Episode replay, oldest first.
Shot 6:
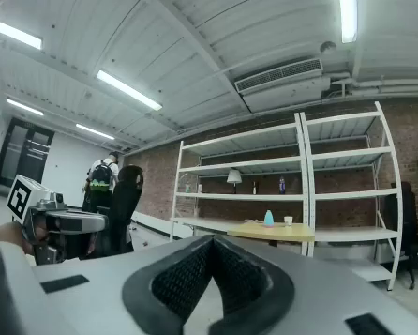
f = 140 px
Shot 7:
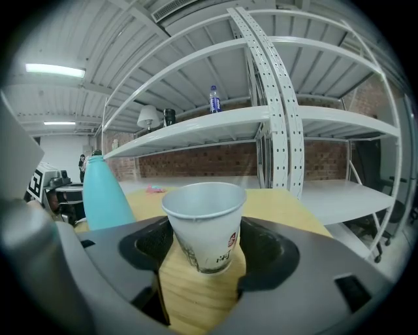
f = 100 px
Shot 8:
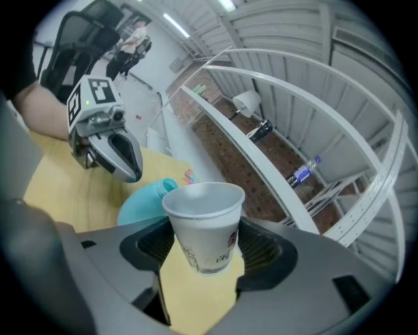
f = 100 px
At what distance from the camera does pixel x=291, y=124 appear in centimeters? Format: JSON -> {"estimate_cm": 60}
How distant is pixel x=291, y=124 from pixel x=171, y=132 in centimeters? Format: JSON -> {"estimate_cm": 107}
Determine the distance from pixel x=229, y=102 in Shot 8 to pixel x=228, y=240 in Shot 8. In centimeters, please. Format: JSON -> {"estimate_cm": 179}
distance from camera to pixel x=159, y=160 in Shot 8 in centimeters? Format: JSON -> {"estimate_cm": 35}
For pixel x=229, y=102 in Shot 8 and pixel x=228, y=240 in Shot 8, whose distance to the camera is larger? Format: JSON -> {"estimate": "pixel x=229, y=102 in Shot 8"}
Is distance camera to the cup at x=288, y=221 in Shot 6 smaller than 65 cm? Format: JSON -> {"estimate": false}
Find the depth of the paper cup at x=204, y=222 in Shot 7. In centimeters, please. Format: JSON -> {"estimate_cm": 6}
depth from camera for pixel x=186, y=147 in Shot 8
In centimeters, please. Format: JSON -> {"estimate_cm": 95}
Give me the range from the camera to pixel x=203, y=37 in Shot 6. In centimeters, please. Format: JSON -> {"estimate_cm": 145}
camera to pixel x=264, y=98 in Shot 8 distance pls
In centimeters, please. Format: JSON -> {"estimate_cm": 66}
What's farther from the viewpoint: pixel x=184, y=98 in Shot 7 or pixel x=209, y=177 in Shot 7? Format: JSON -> {"estimate": "pixel x=209, y=177 in Shot 7"}
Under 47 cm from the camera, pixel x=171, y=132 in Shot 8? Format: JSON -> {"estimate": false}
